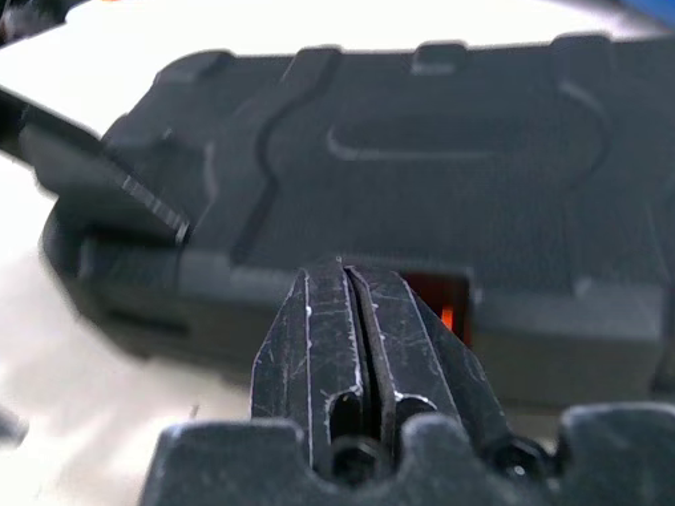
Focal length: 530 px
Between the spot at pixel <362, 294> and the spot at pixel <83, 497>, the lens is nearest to the spot at pixel <362, 294>.
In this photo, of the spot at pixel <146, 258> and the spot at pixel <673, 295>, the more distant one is the spot at pixel <146, 258>.
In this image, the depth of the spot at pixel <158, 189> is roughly 0.160 m.
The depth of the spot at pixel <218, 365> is 0.158 m.
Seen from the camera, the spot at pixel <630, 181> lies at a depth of 0.138 m.
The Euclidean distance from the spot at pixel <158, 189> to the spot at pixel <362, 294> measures 0.099 m.
